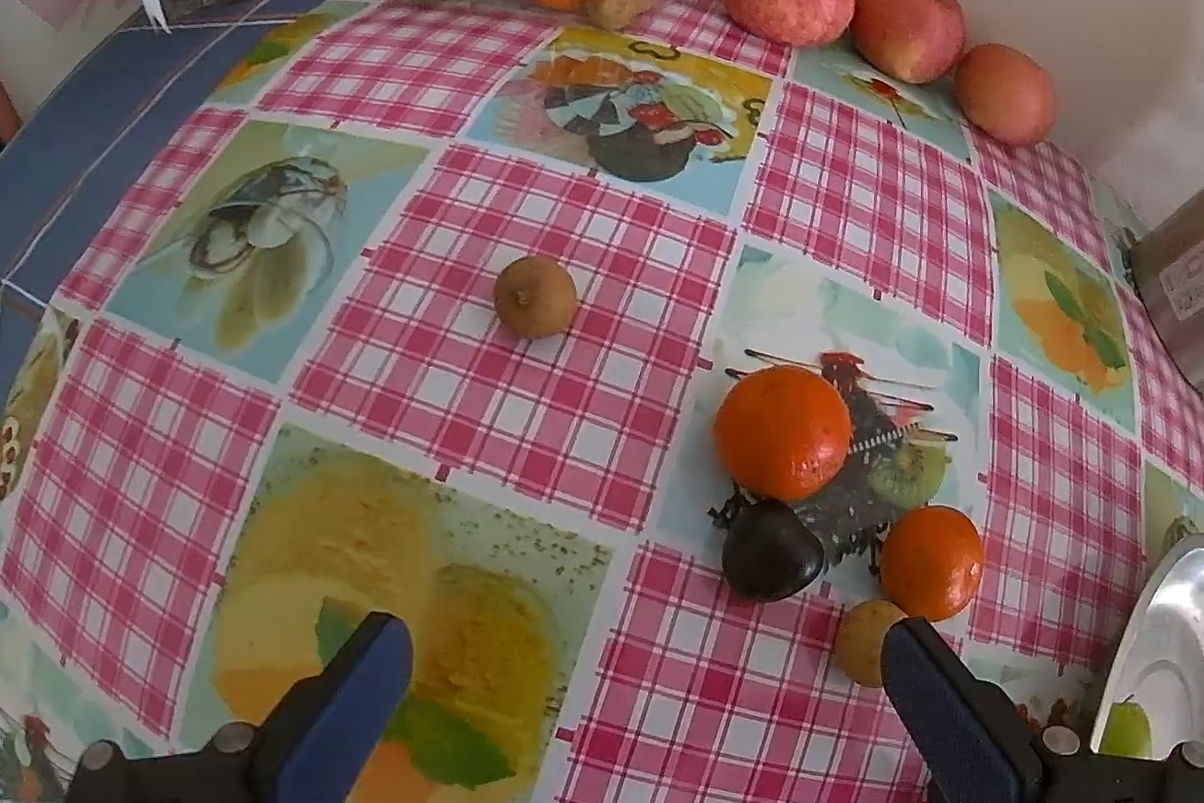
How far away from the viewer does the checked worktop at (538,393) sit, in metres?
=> Estimated at 0.173 metres.
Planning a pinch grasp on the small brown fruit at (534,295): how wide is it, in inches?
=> I'd put it at 1.0 inches.
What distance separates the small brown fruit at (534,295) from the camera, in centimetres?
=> 15.9 centimetres, roughly.
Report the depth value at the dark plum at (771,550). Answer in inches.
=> Close to 5.9 inches.
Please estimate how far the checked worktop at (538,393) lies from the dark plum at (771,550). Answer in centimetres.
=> That's roughly 8.4 centimetres.
